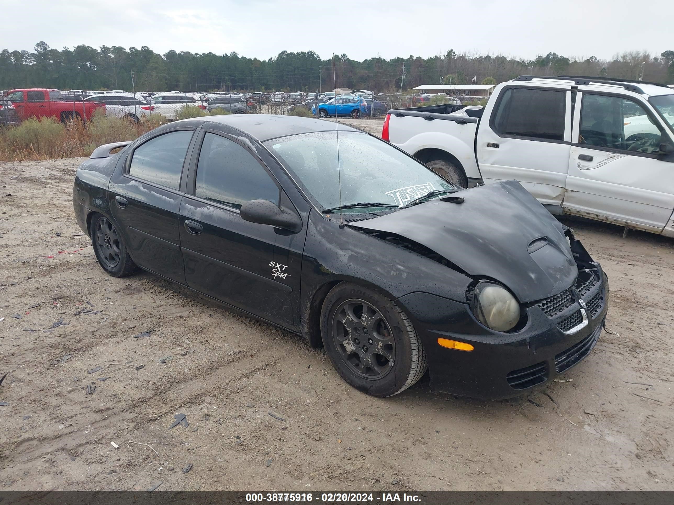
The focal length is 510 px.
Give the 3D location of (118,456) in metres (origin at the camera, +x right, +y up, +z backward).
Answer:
(-1.13, -1.05, -2.65)

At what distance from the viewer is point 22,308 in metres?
4.43

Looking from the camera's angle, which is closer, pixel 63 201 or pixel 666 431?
pixel 666 431

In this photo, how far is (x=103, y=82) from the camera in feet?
195

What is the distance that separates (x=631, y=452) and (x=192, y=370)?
265 cm

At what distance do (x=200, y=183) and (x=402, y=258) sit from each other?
1.80 meters

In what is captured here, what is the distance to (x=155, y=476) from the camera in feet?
8.23

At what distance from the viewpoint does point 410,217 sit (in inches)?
126

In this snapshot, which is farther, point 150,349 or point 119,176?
point 119,176

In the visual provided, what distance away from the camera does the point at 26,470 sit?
2.54 metres

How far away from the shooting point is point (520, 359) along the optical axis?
2693 mm

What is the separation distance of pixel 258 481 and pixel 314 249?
1355mm

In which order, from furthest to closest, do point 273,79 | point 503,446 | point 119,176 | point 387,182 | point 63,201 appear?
point 273,79, point 63,201, point 119,176, point 387,182, point 503,446

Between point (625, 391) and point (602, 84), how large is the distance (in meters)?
4.62

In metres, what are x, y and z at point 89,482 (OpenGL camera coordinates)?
(-1.19, -1.11, -2.47)

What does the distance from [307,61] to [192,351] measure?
5220 cm

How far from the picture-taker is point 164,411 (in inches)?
119

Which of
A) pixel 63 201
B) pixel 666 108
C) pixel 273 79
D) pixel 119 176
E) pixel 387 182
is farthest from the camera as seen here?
pixel 273 79

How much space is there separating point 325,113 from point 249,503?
29.9 meters

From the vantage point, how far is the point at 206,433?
2828mm

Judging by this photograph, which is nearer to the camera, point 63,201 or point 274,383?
point 274,383

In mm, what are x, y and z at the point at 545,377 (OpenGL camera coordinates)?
(1157, -692, -2838)

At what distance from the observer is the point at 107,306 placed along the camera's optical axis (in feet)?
14.7
